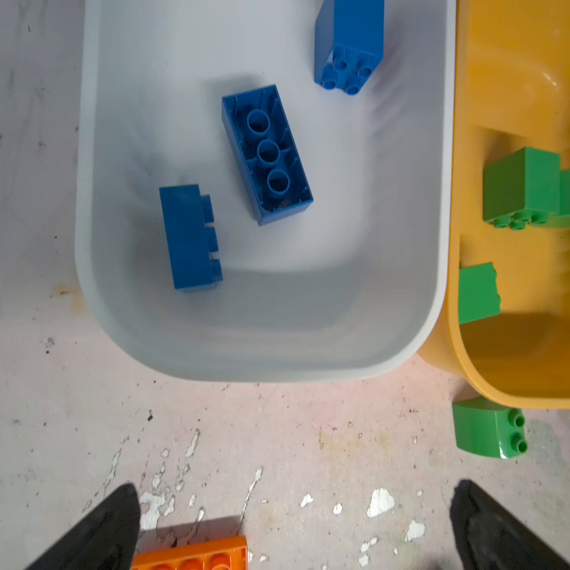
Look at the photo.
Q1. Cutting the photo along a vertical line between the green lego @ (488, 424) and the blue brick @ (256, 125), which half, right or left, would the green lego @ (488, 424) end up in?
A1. Right.

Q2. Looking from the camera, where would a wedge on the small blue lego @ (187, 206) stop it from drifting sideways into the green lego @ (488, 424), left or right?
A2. Right.

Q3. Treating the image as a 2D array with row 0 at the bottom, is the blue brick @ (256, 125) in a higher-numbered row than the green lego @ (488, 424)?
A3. Yes.

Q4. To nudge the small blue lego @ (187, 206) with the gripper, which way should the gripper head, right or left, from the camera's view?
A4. Left.

